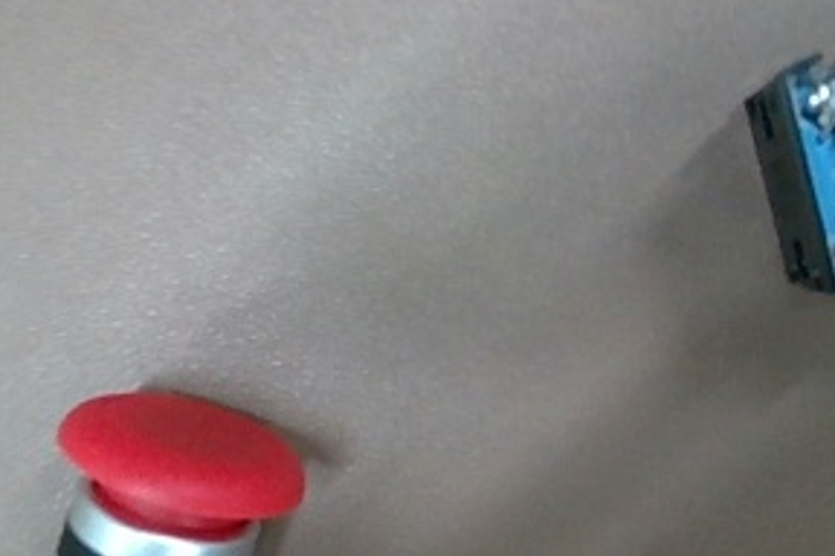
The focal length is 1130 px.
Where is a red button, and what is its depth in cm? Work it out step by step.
Pixel: (175, 464)
Edges: (65, 451), (301, 478)
Span in pixels = √((301 - 65)² + (478 - 451)²) = 238 px
True span ≈ 3.6 cm
Depth = focal length × true span / span in pixels = 1130 × 3.6 / 238 = 17.1 cm
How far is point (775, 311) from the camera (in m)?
0.190
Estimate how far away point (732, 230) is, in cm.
19.1
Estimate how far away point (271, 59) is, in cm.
19.7
